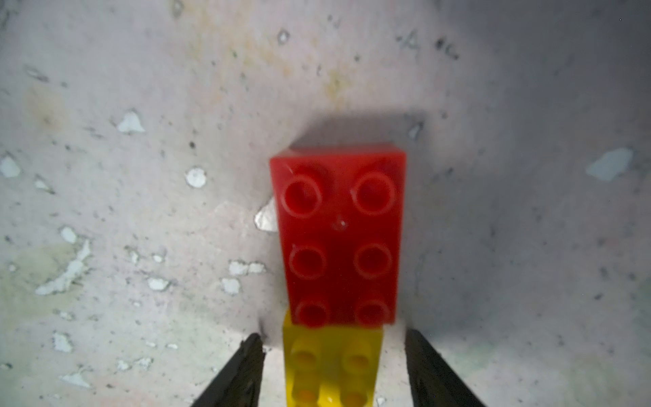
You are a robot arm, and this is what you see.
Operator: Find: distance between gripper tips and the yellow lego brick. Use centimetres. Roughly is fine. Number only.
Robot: 2
